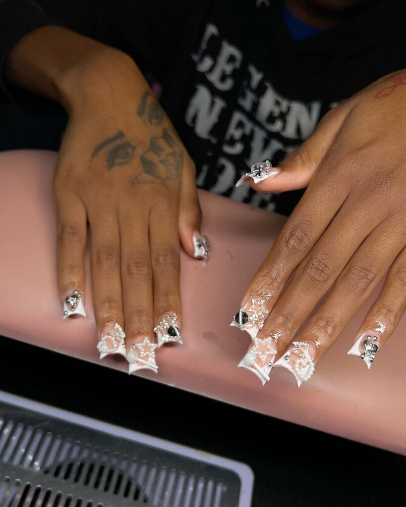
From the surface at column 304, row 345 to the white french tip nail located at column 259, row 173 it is 9.6 centimeters.
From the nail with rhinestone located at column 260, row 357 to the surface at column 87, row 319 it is 9.6 centimeters.
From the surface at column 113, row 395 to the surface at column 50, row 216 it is 11.1 centimeters.
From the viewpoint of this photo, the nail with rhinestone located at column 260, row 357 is 34.4 centimeters away.
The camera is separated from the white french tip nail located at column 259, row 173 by 37.3 centimeters.
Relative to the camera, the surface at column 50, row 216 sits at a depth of 40.3 centimeters.
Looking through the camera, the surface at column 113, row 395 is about 38.2 centimeters away.
